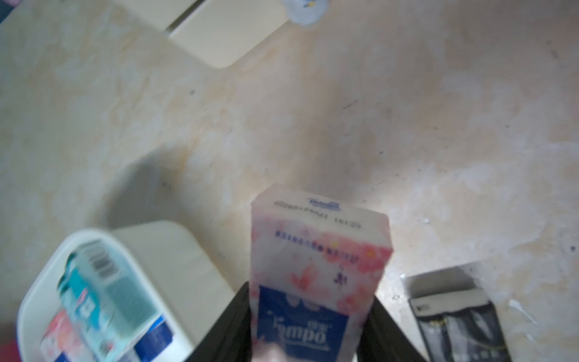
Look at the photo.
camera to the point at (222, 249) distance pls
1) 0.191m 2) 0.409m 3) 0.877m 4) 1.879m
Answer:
1) 0.191m
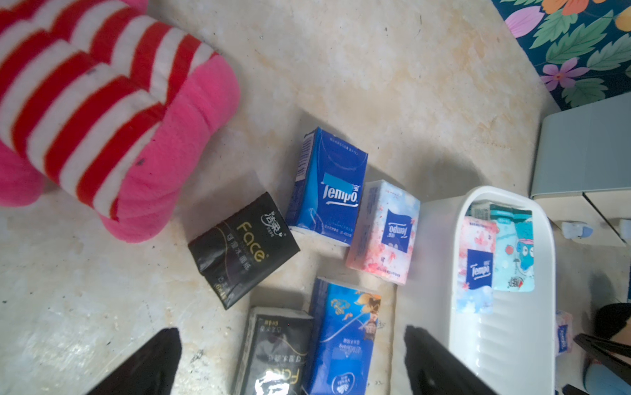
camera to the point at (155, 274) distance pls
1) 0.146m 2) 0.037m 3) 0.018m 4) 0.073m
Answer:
1) 0.146m
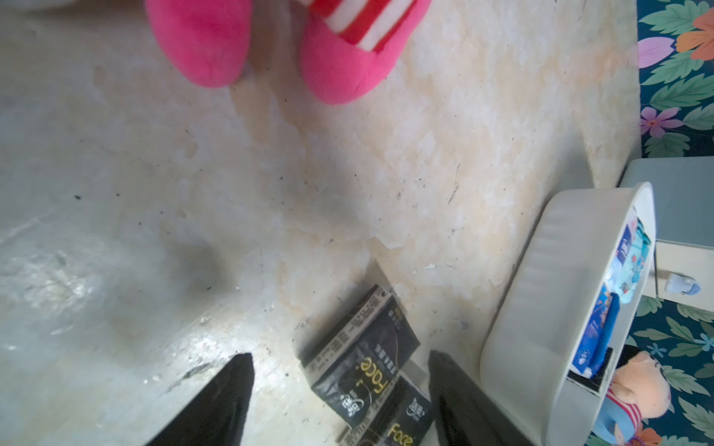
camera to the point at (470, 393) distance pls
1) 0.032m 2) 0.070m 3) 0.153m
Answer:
2) 0.070m
